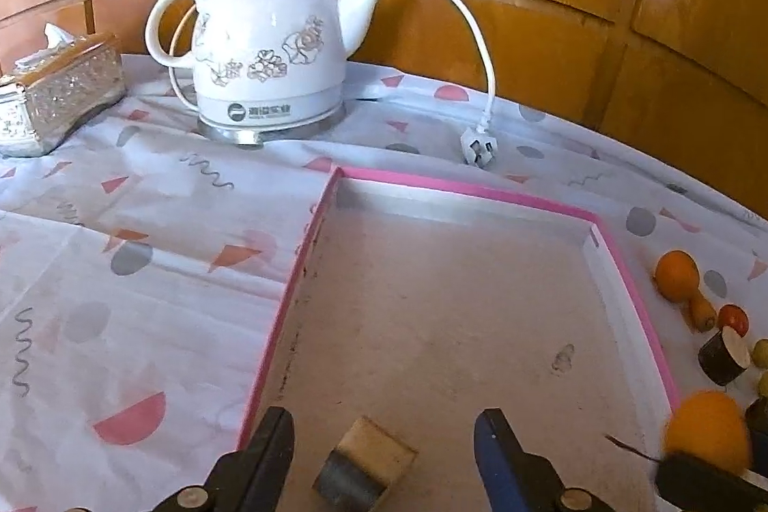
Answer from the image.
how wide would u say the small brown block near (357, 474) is My estimate is 0.023 m.
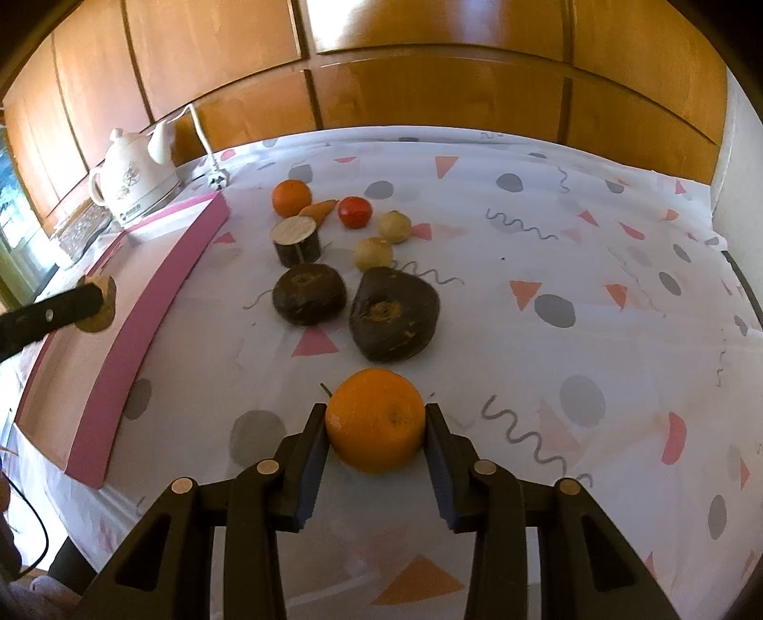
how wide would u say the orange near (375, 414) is My estimate is 0.037 m.
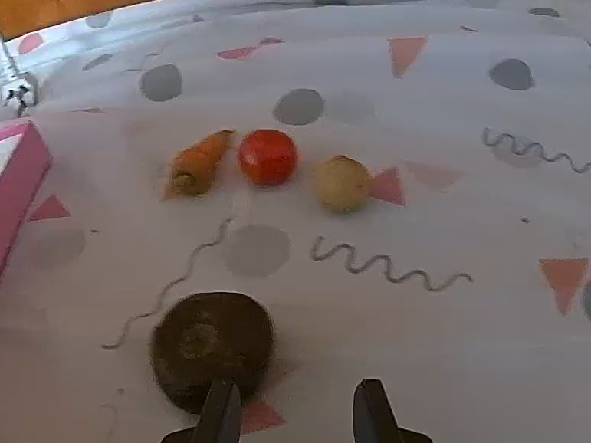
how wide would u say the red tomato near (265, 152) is My estimate is 0.028 m.
